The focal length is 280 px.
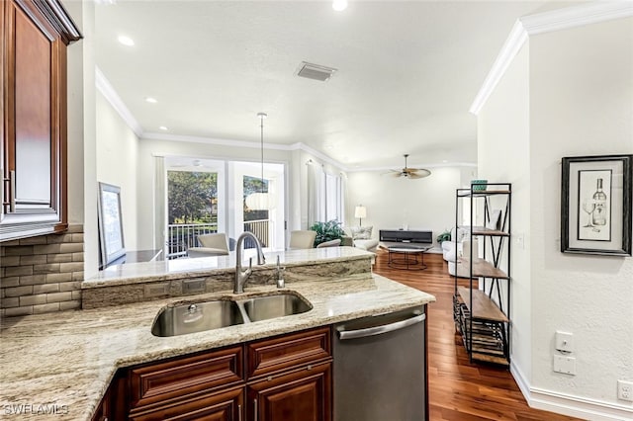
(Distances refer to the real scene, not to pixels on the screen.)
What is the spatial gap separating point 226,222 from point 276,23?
4046 mm

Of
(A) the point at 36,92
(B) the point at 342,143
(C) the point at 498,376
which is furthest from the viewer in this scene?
(B) the point at 342,143

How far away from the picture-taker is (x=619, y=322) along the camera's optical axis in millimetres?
1779

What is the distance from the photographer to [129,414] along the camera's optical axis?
3.25 ft

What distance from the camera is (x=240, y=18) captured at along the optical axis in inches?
72.6

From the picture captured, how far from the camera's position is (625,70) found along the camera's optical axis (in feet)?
5.78

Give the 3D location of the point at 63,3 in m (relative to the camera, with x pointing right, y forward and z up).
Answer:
(-1.28, 1.40, 1.05)

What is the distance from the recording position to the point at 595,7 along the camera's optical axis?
174 centimetres

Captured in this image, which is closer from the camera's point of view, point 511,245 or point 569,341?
point 569,341

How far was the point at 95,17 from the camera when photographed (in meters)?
1.83

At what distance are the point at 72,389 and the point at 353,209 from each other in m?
8.75

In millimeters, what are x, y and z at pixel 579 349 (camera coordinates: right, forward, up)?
(1783, 1868, -943)

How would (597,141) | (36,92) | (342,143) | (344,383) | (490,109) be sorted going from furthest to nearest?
(342,143) → (490,109) → (597,141) → (344,383) → (36,92)

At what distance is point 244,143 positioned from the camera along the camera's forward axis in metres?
5.24

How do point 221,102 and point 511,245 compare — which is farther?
point 221,102

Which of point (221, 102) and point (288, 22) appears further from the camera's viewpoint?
point (221, 102)

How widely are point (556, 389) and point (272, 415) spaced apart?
202 centimetres

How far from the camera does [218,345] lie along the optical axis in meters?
1.12

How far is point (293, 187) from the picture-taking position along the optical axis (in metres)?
5.58

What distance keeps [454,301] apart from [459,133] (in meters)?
2.98

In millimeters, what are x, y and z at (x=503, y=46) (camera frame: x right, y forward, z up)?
(1486, 2182, 1298)

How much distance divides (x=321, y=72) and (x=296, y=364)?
2.38 m

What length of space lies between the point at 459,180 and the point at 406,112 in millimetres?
5216
